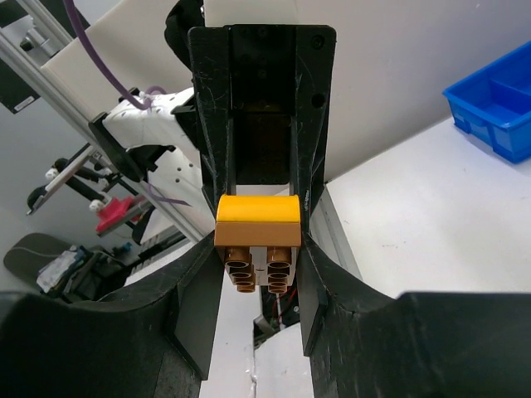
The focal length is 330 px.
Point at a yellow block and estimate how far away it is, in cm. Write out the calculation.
Position in the image: (255, 209)
Opposite edges: (218, 208), (299, 209)
Apparent size = sqrt((299 - 218)^2 + (209 - 208)^2) = 81 px
Actual size ≈ 3.1 cm
Distance from the camera = focal length * actual size / apparent size = 330 * 3.1 / 81 = 12.6 cm
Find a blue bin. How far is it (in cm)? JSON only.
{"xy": [489, 101], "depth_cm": 66.0}
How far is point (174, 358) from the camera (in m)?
0.07
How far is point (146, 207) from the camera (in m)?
1.39
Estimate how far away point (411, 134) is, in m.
0.79
